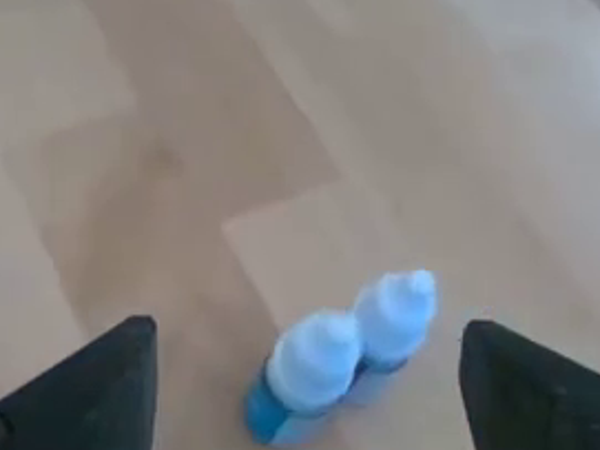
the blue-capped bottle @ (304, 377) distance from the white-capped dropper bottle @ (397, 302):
29 millimeters
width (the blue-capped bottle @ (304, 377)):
18 millimeters
